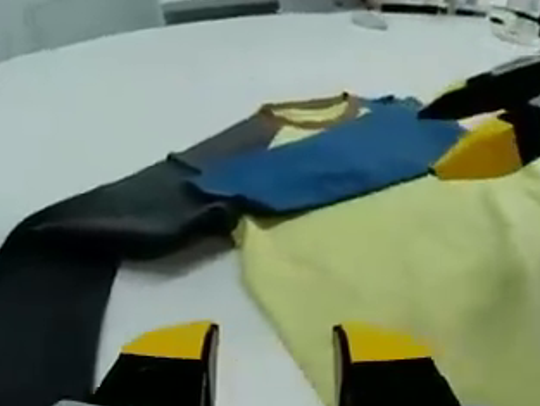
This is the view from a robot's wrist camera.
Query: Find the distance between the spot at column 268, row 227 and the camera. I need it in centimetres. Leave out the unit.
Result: 26.6
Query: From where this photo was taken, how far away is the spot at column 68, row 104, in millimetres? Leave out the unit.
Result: 475
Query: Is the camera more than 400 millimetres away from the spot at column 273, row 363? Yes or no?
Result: no
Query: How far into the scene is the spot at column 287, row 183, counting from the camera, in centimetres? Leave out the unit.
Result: 30.8
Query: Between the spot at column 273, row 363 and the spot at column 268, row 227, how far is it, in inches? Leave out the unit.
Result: 4.2
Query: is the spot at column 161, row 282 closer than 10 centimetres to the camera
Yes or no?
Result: no
